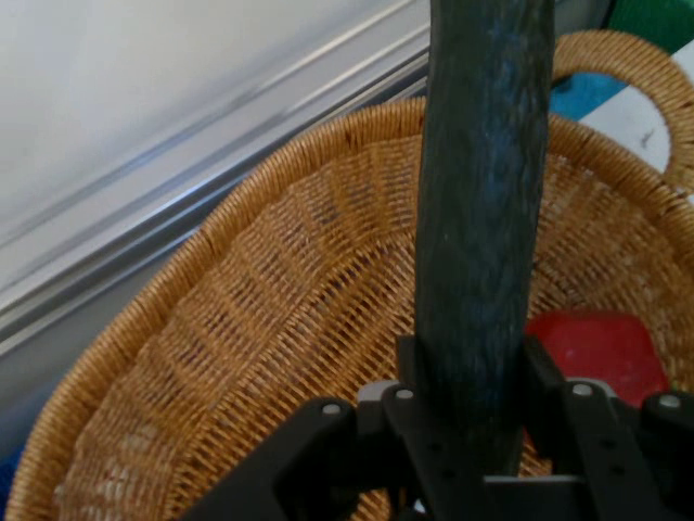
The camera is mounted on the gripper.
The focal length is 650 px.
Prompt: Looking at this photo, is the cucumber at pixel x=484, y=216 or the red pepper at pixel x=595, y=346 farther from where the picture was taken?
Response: the red pepper

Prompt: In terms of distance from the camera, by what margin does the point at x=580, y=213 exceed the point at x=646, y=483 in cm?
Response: 27.1 cm

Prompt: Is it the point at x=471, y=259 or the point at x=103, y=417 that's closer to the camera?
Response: the point at x=471, y=259

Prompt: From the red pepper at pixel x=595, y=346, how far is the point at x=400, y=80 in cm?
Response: 31.7 cm

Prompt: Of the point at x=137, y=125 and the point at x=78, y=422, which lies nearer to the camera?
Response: the point at x=78, y=422

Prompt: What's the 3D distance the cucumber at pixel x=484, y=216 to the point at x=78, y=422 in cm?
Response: 25.2 cm

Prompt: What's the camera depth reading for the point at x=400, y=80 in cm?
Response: 55.0 cm

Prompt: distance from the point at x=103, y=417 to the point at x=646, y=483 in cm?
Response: 28.8 cm

